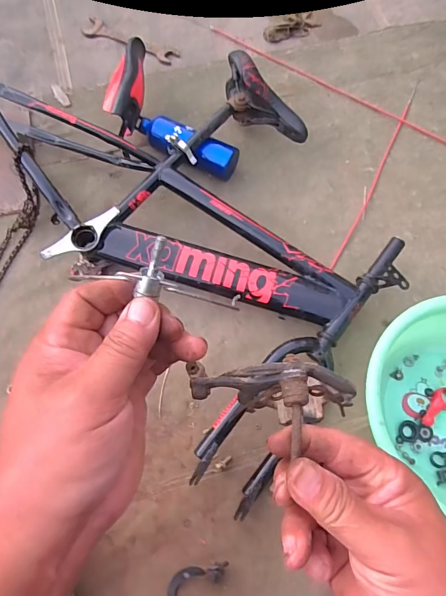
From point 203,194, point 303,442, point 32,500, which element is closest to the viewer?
point 32,500

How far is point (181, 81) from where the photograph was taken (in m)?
0.96

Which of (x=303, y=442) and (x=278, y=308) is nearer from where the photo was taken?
(x=303, y=442)

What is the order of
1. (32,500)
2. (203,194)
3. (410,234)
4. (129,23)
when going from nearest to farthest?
(32,500) → (203,194) → (410,234) → (129,23)

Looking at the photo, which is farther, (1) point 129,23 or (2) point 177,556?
(1) point 129,23

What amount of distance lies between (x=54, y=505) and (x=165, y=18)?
113.8cm

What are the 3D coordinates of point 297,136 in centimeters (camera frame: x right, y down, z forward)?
(15.1, -32.7, 82.7)

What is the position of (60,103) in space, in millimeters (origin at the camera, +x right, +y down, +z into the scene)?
(-360, -429, 902)

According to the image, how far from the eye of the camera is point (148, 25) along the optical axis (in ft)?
3.28

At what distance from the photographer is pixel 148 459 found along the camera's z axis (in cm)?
68.7

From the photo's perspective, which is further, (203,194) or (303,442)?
(203,194)

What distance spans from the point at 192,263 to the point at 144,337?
1.711 feet

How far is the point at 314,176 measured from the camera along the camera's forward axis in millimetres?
896

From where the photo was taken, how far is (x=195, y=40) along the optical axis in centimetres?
99.8

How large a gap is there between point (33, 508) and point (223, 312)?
0.61 meters

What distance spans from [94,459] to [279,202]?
0.76 meters

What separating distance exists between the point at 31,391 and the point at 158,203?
687 millimetres

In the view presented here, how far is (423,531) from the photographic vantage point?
0.654 feet

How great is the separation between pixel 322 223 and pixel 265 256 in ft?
0.52

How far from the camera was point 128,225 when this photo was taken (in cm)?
78.2

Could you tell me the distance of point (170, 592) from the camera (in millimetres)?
619

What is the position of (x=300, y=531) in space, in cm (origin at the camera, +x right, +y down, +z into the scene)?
(4.1, 12.4, 21.7)

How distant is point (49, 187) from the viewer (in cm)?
72.8
